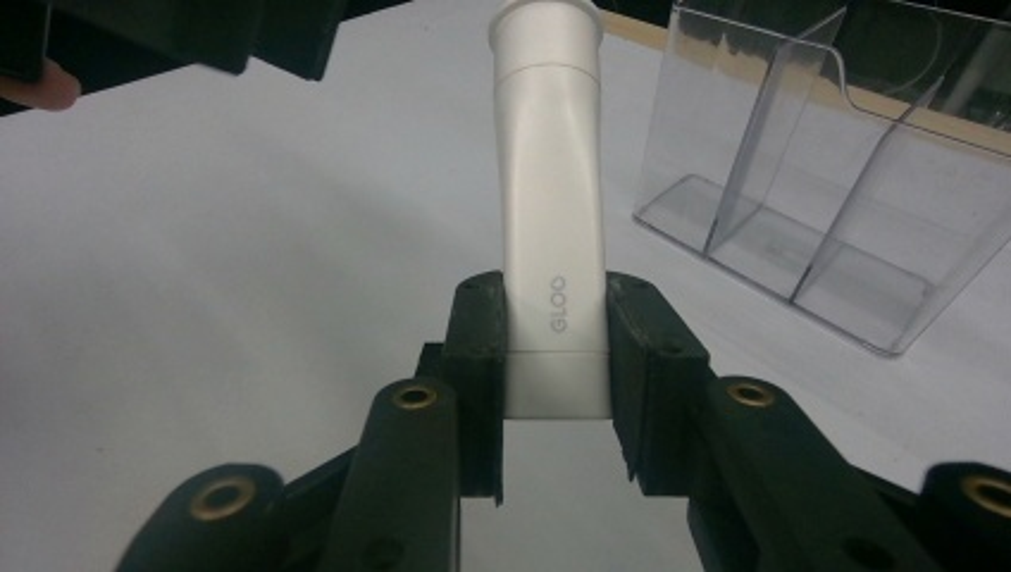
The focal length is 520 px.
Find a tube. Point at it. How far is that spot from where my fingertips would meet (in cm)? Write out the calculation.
Where the fingertips would meet: at (545, 315), depth ≈ 11.2 cm
Tube: at (549, 203), depth ≈ 8.4 cm
Forward = object depth - fingertip depth = 8.4 - 11.2 = -2.8 cm
Right of the fingertips ≈ -0.2 cm
Down from the fingertips ≈ -2.0 cm
Distance = √(forward² + right² + down²) = √((-2.8)² + (-0.2)² + (-2.0)²) = 3.4 cm
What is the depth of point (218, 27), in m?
0.078
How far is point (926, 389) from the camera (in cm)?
18.9
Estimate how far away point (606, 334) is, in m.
0.085
